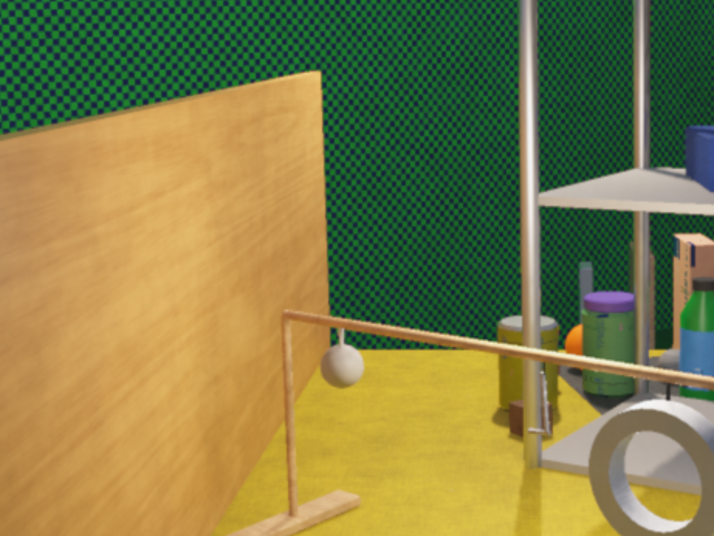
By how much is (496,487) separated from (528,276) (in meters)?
0.221

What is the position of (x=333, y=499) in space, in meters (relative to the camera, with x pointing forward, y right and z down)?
(1.325, -0.023, 0.230)

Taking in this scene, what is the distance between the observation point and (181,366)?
1176 millimetres

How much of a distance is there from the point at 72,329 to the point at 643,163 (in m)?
0.911

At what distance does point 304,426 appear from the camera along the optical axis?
1.613 meters

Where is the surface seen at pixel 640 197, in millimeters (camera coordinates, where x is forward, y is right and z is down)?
(1347, 288, -72)

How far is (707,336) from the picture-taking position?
1.638 meters

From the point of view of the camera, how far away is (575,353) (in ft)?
5.904

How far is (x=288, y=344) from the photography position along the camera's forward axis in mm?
1253

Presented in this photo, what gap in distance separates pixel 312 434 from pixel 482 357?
0.419 m

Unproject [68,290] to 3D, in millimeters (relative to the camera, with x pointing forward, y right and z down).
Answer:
(896, -193, 15)

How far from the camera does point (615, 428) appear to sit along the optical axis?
997 millimetres

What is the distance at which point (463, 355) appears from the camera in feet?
6.346

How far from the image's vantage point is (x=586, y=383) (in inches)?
66.89

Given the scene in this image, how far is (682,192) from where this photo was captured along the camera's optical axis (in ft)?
4.504
